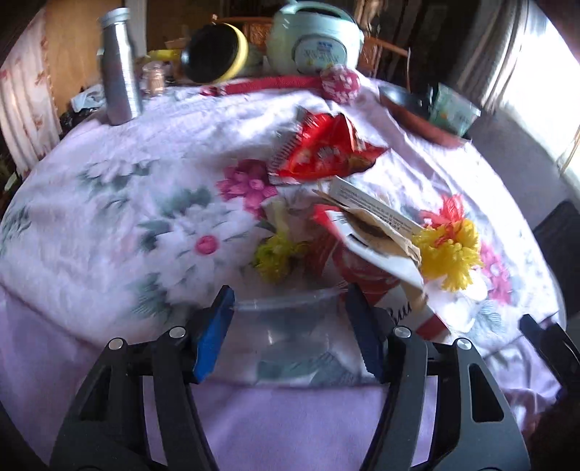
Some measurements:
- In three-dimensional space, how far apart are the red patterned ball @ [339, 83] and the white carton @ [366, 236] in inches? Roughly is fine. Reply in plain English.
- A string stretched from the red patterned ball @ [339, 83] to the white carton @ [366, 236] would measure 14 in.
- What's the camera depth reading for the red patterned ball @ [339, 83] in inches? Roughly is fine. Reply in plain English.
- Looking through the camera, the red patterned ball @ [339, 83] is about 13 in away.
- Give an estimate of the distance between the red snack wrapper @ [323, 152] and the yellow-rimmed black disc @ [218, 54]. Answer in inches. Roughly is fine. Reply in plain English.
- In the real scene, the red snack wrapper @ [323, 152] and the yellow-rimmed black disc @ [218, 54] are separated by 15 in, point to point.
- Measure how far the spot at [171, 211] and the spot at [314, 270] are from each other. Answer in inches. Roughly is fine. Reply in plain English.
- Going straight from the spot at [171, 211] to the spot at [314, 270] covers 5 in.
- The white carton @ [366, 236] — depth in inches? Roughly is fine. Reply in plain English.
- The white carton @ [366, 236] sits 4 in from the camera.
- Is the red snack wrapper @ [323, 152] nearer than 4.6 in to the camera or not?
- No
